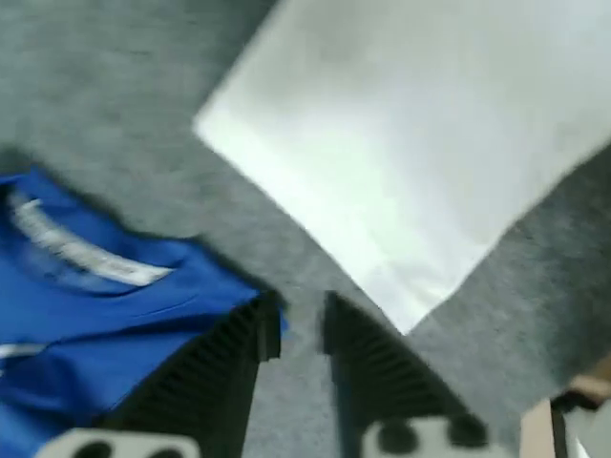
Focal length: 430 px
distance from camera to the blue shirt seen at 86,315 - 0.230m
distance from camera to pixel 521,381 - 0.235m
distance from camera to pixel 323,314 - 0.236m
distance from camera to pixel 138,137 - 0.218m
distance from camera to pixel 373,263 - 0.226m
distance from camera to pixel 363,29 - 0.191m
